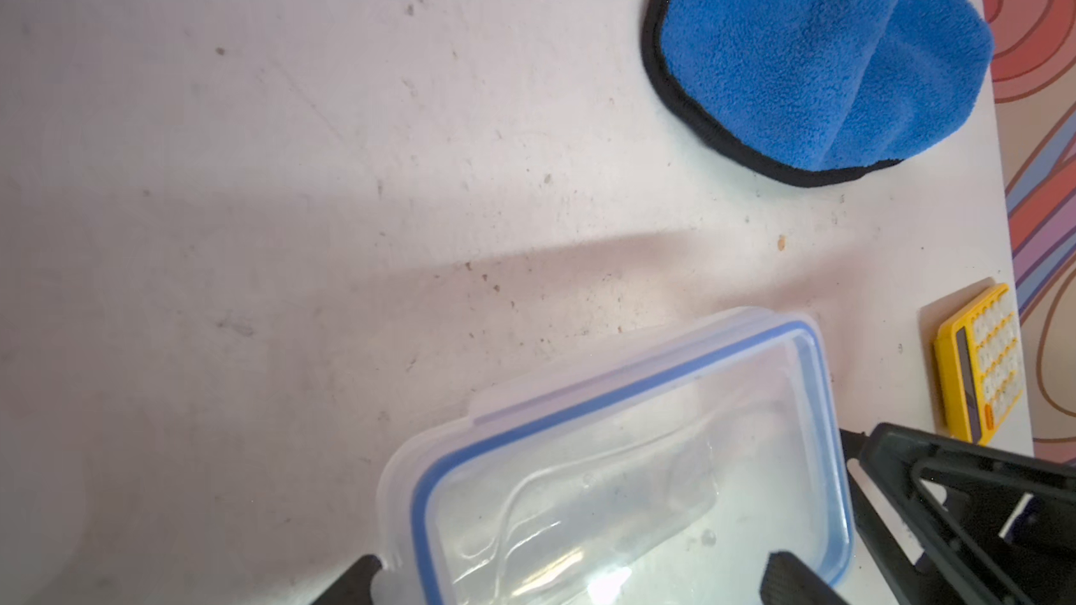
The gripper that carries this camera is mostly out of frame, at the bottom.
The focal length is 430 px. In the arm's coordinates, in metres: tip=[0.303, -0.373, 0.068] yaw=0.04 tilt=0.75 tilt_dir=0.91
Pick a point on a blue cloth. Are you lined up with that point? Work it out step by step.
Blue cloth: at (833, 58)
Where the gripper would land if it went straight down: (491, 516)
Error right in the image ~ 0.138 m
Error up in the image ~ 0.172 m
Image right, in the arm's axes = (cos(yaw), sin(yaw)) = (cos(0.04), sin(0.04)) = (0.999, 0.040)
Image up, in the arm's axes = (-sin(yaw), cos(yaw)) = (-0.040, 0.999)
Move = error right * image right + error up * image up = 0.138 * (0.999, 0.040) + 0.172 * (-0.040, 0.999) = (0.131, 0.177) m
Target = tip + move = (0.303, -0.373) + (0.131, 0.177) = (0.434, -0.196) m
Distance to move = sqrt(0.131**2 + 0.177**2) = 0.220 m
Lined up (within 0.02 m)? 0.220 >= 0.02, so no
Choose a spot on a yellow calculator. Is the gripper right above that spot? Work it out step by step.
Yellow calculator: at (977, 348)
Where the gripper would land if it went straight down: (491, 516)
Error right in the image ~ 0.332 m
Error up in the image ~ 0.059 m
Image right, in the arm's axes = (cos(yaw), sin(yaw)) = (cos(0.04), sin(0.04)) = (0.999, 0.040)
Image up, in the arm's axes = (-sin(yaw), cos(yaw)) = (-0.040, 0.999)
Move = error right * image right + error up * image up = 0.332 * (0.999, 0.040) + 0.059 * (-0.040, 0.999) = (0.329, 0.072) m
Target = tip + move = (0.303, -0.373) + (0.329, 0.072) = (0.632, -0.301) m
Distance to move = sqrt(0.329**2 + 0.072**2) = 0.337 m
Lined up (within 0.02 m)? 0.337 >= 0.02, so no
